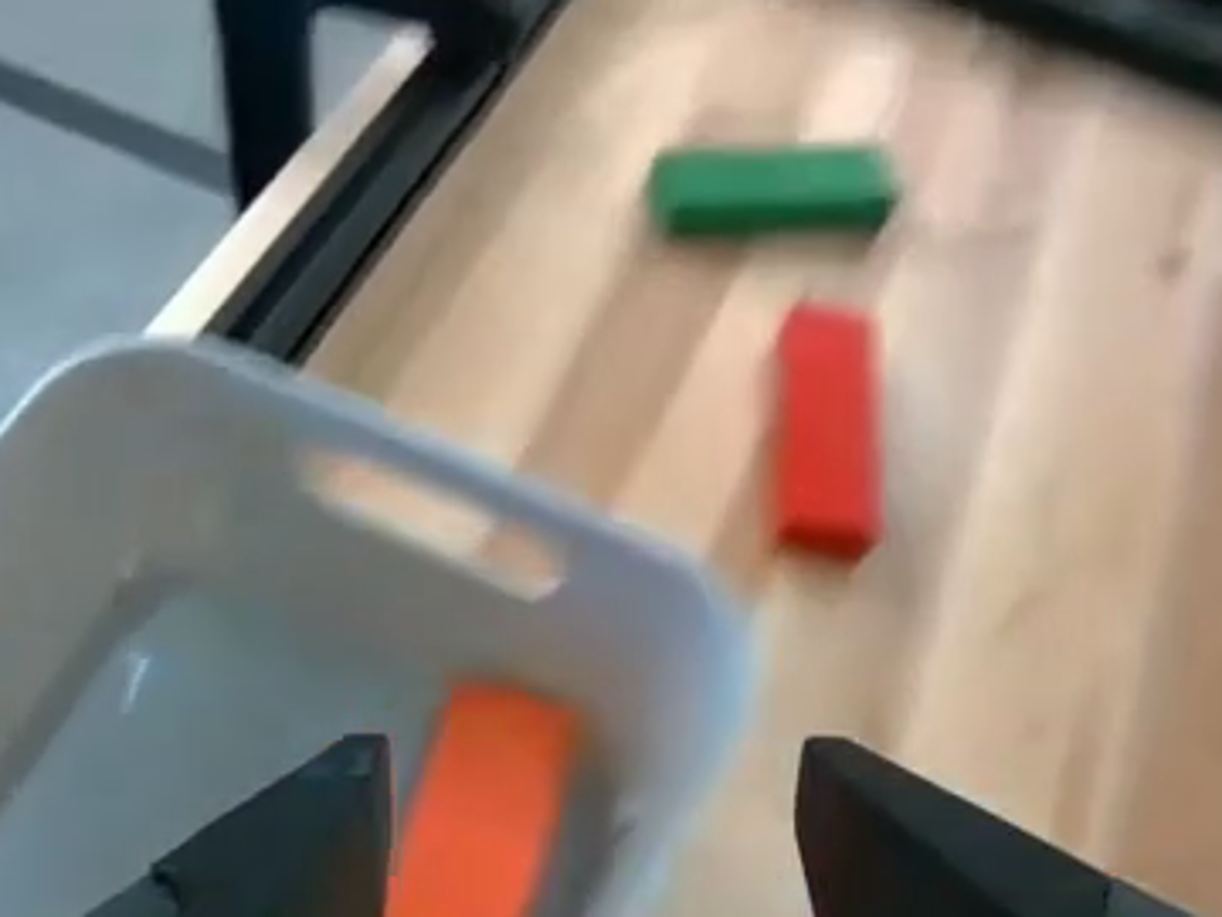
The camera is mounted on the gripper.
- Imagine someone sliding the orange block @ (500,748) over to the red block @ (826,341). Right or left, in the image?
A. left
B. right
- B
- In the image, should the orange block @ (500,748) move up or down to reach the red block @ (826,341)?
A. up
B. down
- A
- Can you tell me if the red block @ (826,341) is too wide for a gripper that opens to 10 mm?
A. No
B. Yes
- B
